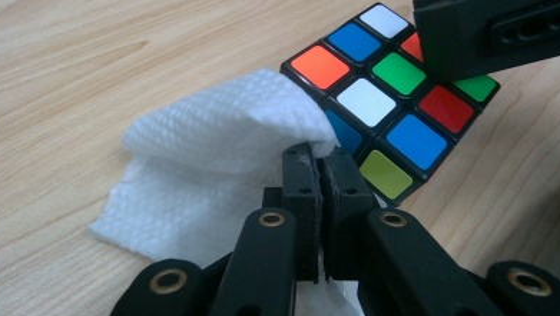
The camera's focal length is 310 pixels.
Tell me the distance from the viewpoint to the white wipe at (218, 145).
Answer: approx. 0.104 m
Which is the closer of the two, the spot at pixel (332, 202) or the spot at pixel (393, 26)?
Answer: the spot at pixel (332, 202)
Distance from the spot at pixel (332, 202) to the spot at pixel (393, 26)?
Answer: approx. 0.076 m
